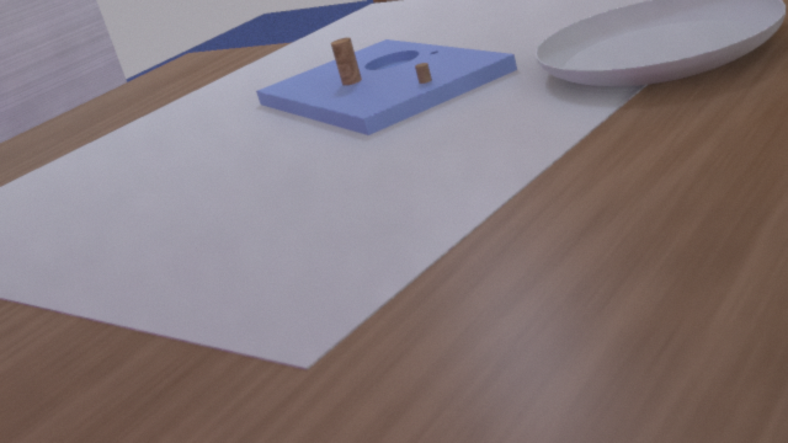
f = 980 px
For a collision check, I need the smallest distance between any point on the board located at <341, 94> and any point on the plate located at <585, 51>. 2.3 cm.
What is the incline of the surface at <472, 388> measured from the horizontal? 0 deg.
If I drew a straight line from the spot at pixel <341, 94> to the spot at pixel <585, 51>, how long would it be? 17.1 cm.
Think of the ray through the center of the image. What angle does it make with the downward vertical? 68 deg.
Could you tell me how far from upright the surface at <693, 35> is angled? 90 deg.
